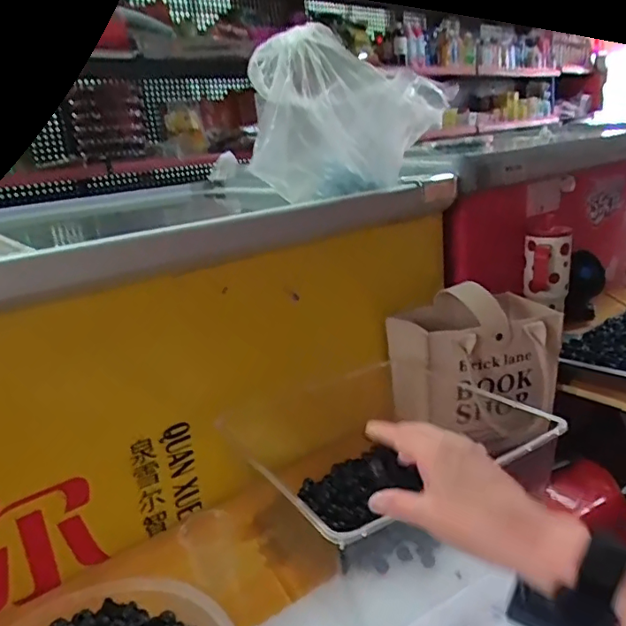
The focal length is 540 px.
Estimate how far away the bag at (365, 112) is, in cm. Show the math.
Opposite edges: (255, 91), (457, 91)
Real size ~ 34.5 cm
Size in pixels = 457 - 255 = 202 px
Depth = focal length * real size / size in pixels = 540 * 34.5 / 202 = 92.2 cm
